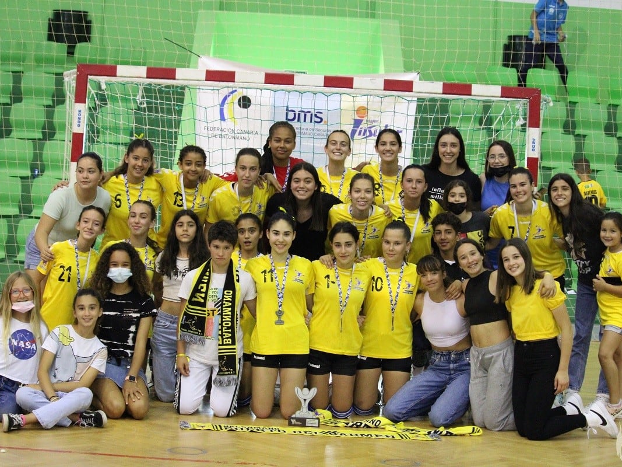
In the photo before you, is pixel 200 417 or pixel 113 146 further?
pixel 113 146

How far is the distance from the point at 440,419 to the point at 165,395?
1.94m

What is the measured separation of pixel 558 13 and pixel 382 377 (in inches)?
290

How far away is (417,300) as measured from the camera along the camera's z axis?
17.2 ft

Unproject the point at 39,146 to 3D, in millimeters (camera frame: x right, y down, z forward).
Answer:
(-3737, -1191, 10461)

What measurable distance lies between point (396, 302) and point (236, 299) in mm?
1080

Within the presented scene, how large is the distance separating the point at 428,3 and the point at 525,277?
7.18 metres

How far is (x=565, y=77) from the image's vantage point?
1085 cm

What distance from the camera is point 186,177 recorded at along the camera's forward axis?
5.67 m

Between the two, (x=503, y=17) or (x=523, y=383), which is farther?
(x=503, y=17)

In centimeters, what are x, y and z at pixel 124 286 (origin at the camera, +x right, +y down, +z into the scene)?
(-124, 35, 506)

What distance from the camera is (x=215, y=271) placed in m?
5.06

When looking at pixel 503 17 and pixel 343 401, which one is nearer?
pixel 343 401

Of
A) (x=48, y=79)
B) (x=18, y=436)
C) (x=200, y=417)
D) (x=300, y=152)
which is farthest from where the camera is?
(x=48, y=79)

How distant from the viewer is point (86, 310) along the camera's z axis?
4752mm

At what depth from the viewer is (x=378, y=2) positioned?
11059mm

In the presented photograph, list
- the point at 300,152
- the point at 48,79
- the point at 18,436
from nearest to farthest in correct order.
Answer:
the point at 18,436, the point at 300,152, the point at 48,79

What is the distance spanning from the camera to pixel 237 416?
501cm

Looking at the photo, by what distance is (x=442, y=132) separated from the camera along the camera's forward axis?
18.7 ft

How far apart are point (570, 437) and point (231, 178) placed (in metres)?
3.15

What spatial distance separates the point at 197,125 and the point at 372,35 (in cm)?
338

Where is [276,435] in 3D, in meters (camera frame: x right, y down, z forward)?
(-0.21, 1.19, 4.49)

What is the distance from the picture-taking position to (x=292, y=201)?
17.7 feet
